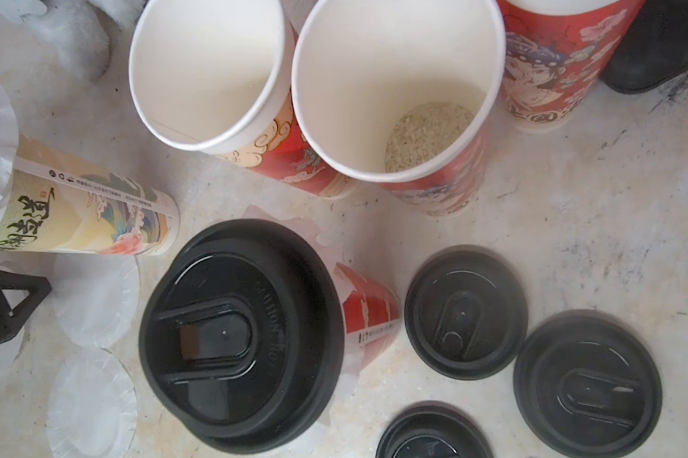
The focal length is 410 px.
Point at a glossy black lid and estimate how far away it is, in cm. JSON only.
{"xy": [467, 301], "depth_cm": 29.7}
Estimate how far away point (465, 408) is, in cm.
30.8
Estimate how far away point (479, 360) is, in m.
0.288
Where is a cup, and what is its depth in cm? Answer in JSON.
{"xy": [401, 44], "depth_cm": 20.8}
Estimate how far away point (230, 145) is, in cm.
19.5
